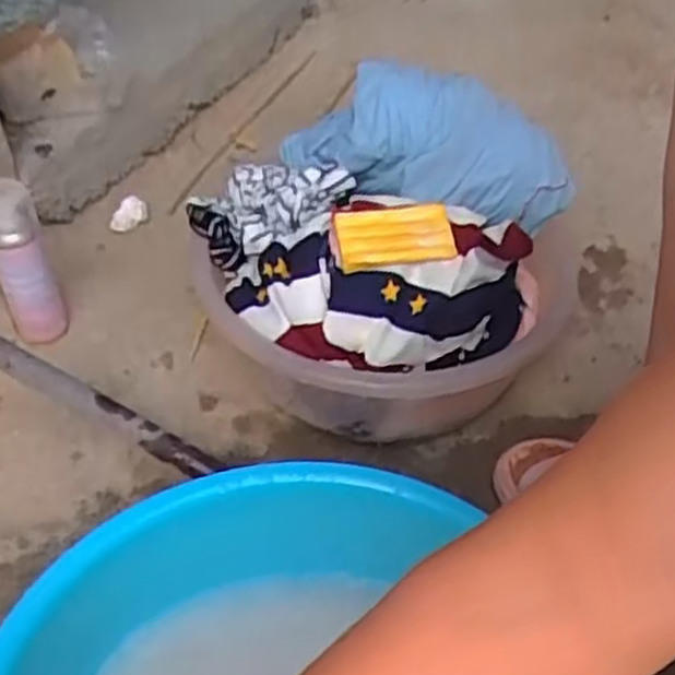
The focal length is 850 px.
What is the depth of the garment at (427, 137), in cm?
78.5
